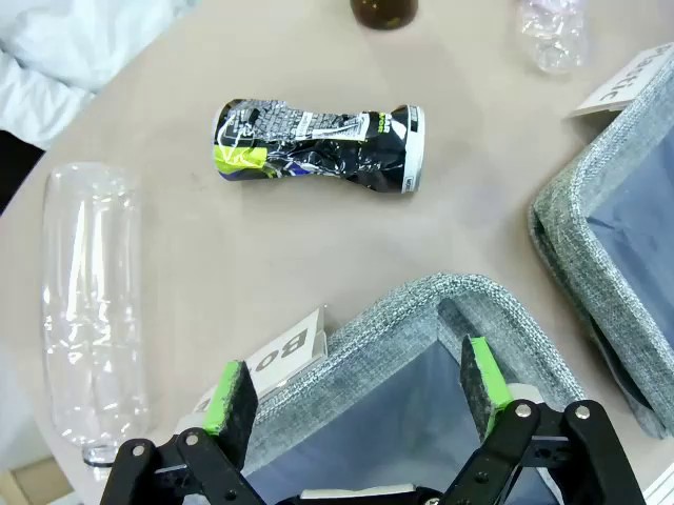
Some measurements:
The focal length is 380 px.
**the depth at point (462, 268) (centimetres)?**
23.8 centimetres.

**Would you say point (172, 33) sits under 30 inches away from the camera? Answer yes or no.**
Yes.

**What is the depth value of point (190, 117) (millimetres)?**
283 millimetres.

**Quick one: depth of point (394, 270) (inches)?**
9.7 inches.

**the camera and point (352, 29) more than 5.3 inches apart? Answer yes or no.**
Yes.

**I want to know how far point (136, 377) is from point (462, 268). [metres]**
0.260 metres.

